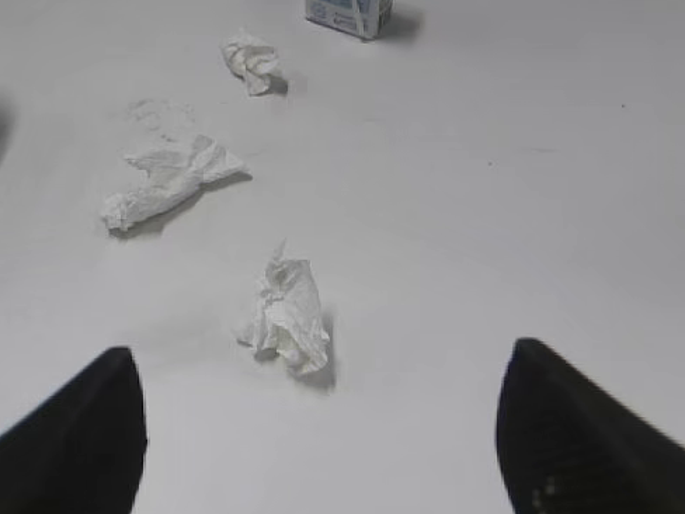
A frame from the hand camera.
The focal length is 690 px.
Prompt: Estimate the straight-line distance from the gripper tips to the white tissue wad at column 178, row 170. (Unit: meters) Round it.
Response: 0.32 meters away.

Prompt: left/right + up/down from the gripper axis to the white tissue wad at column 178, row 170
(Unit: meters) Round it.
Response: It's 0.08 meters to the left and 0.05 meters down.

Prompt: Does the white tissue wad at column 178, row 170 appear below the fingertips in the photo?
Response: No.

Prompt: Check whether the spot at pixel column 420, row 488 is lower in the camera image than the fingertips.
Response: Yes.

